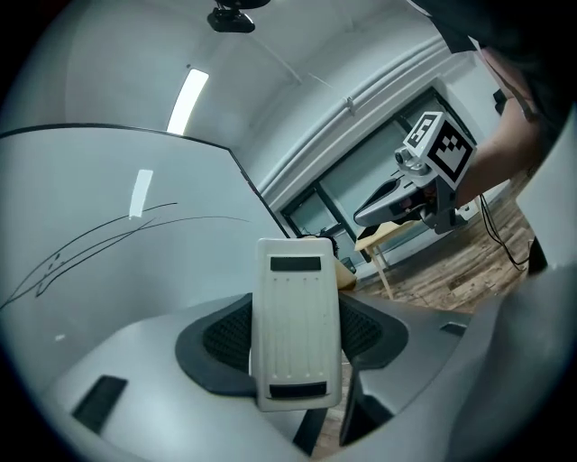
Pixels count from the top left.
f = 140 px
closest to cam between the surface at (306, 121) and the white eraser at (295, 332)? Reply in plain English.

Of the surface at (306, 121) and the white eraser at (295, 332), the lower depth value goes to the white eraser at (295, 332).

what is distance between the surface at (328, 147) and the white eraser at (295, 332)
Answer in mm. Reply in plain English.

The direct distance between the surface at (328, 147) and the white eraser at (295, 332) works out to 2005 mm.

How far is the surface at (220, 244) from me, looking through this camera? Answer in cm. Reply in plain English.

Along the camera's viewing axis, the surface at (220, 244) is 30.5 cm out.

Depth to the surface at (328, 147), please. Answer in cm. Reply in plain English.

The surface at (328, 147) lies at roughly 162.2 cm from the camera.

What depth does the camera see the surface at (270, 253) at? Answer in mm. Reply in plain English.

The z-distance from the camera to the surface at (270, 253) is 92 mm.

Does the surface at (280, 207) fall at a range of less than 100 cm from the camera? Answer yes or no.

no

